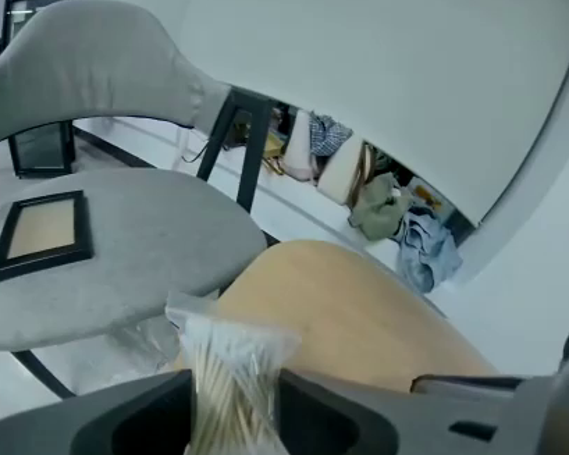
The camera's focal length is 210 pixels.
Query: Which object, pixel (224, 74) or pixel (148, 244), has more distance to the camera?
a: pixel (224, 74) b: pixel (148, 244)
Result: a
Query: Give me the range from the camera to pixel (105, 178).
a: 205 mm b: 308 mm c: 464 mm
Result: b
Query: I need to know if pixel (290, 137) is closer than 400 mm to the camera.
a: No b: Yes
Result: a
Query: Which is closer to where the photo was taken from, pixel (148, 138) or pixel (121, 368)?
a: pixel (121, 368) b: pixel (148, 138)
Result: a
